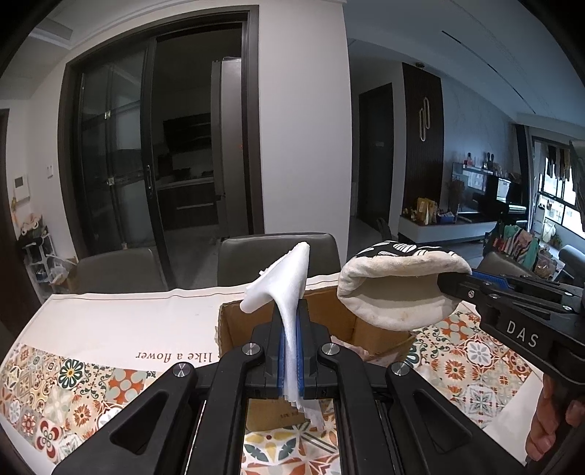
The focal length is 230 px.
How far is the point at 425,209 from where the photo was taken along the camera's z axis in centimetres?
212.7

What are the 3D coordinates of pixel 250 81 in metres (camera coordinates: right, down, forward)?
(-0.231, -0.982, 1.041)

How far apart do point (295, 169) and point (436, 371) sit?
125.2 centimetres

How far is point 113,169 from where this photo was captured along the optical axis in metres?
1.149

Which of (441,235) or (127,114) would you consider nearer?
(127,114)

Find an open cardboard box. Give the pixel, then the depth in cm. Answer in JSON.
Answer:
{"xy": [366, 332], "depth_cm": 35.4}

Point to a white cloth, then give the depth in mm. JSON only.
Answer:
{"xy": [281, 280], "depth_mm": 129}

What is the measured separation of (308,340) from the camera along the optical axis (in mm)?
87

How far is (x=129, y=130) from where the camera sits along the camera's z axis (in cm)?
107.3

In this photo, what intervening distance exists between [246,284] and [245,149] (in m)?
0.954

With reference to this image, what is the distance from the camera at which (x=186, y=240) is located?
9.070ft

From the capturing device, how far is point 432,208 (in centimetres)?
210.7

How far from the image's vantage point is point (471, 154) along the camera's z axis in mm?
2128

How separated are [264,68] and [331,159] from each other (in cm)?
72.9

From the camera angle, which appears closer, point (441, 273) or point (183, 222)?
point (441, 273)

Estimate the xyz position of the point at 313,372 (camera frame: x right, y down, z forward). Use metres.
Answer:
(0.009, 0.045, 0.073)

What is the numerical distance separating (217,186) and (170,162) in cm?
214.8

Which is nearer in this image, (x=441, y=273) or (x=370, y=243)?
(x=441, y=273)

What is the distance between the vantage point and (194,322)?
0.479m
